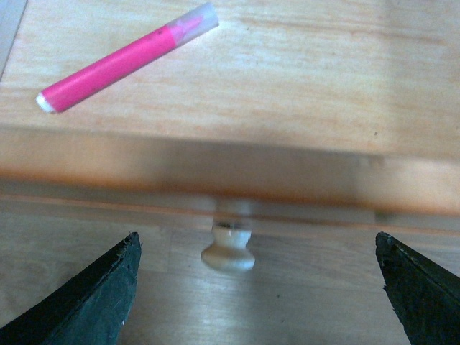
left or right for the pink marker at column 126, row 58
Pretty sure it's left.
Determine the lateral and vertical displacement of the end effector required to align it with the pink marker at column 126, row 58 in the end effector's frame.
It's 7.4 cm left and 4.4 cm up.
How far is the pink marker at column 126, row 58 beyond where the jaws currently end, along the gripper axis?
It's 11.6 cm.
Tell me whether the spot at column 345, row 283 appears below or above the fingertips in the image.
In the image, the spot at column 345, row 283 is below the fingertips.
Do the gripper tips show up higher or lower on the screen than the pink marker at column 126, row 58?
The gripper tips are lower in the shot.
